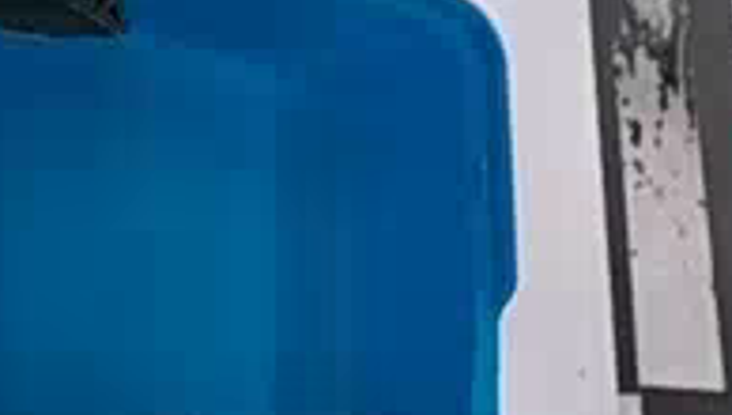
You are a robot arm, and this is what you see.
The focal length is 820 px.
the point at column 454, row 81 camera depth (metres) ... 0.33
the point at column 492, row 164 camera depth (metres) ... 0.32
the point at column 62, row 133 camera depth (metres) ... 0.29
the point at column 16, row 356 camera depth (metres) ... 0.26
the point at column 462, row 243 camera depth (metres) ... 0.31
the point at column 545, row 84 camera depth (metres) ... 0.49
